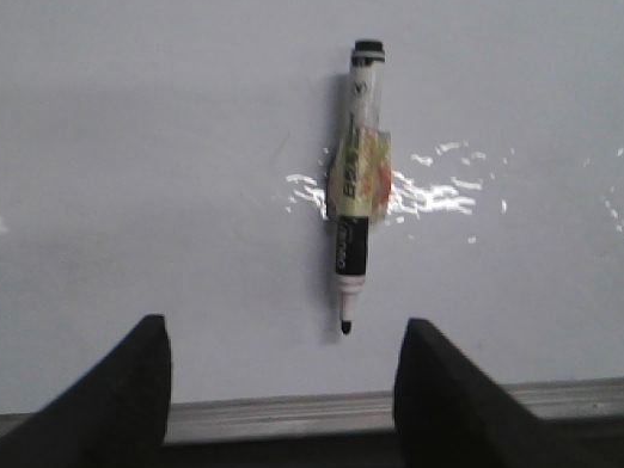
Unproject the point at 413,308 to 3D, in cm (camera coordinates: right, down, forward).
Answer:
(5.0, 3.7, 29.9)

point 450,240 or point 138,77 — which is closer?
point 138,77

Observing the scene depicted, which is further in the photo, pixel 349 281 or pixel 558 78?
pixel 558 78

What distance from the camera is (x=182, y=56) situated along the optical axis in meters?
0.272

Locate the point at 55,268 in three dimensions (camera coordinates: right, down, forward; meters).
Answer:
(-0.121, 0.016, 0.278)

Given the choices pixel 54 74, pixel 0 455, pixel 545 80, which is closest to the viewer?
pixel 0 455

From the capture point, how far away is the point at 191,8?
270mm

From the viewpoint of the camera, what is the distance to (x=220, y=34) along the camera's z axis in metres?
0.272

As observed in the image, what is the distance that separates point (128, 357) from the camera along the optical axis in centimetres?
9.3

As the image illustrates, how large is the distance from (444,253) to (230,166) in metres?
0.114

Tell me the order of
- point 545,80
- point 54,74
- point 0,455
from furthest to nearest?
point 545,80, point 54,74, point 0,455

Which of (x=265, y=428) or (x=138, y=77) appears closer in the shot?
(x=138, y=77)

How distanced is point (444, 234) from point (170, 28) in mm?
166

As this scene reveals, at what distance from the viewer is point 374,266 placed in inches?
11.56

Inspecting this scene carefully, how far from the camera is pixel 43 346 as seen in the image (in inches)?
11.11

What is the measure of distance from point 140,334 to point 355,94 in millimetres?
179

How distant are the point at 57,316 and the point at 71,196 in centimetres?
5.8

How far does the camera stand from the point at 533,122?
29.3cm

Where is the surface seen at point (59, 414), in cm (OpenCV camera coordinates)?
(-3.3, 2.3, 7.7)

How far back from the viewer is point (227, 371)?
0.293 meters

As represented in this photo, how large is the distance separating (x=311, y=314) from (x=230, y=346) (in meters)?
0.043

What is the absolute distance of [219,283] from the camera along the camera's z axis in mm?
287

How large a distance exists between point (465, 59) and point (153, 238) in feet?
0.571
